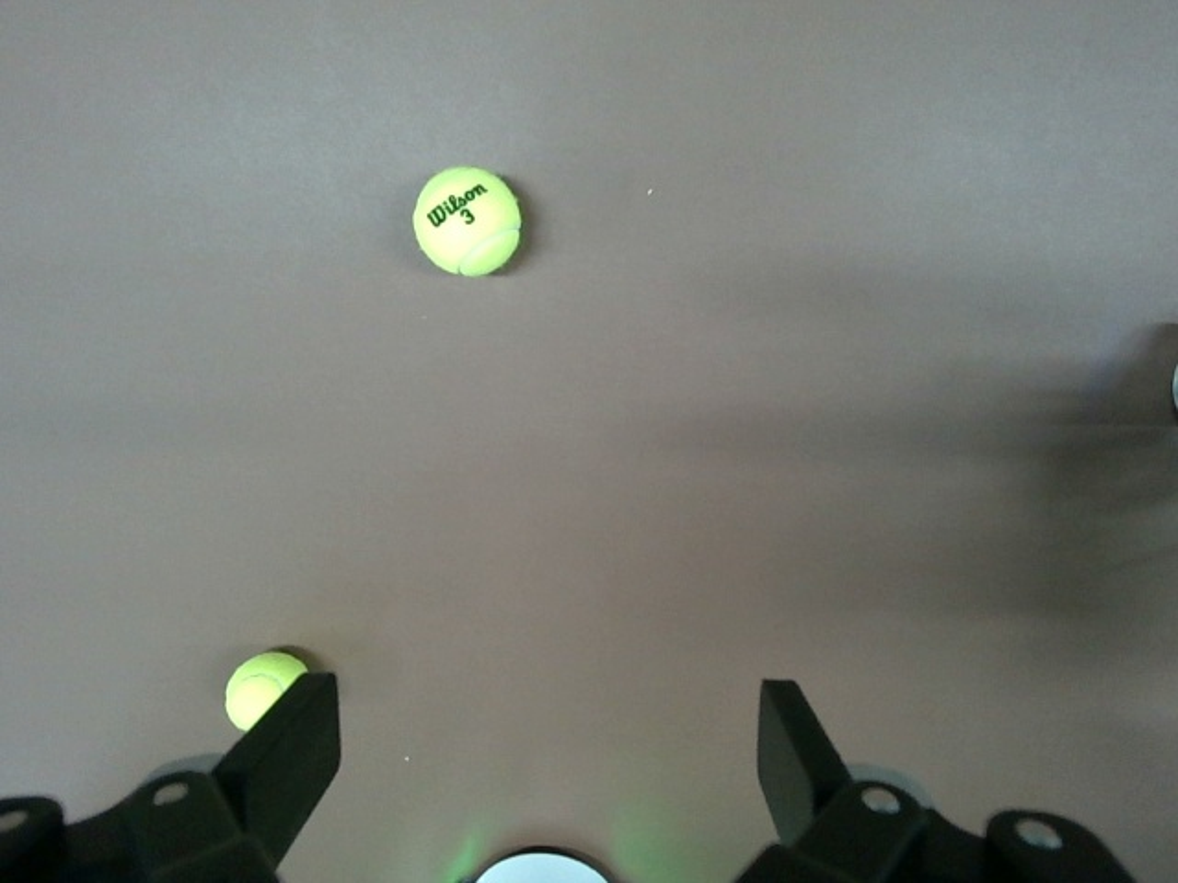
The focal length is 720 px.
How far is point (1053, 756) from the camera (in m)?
0.629
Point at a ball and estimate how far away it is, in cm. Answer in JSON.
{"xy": [468, 221], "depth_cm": 44.4}
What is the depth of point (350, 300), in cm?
52.2
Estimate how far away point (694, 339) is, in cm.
52.3
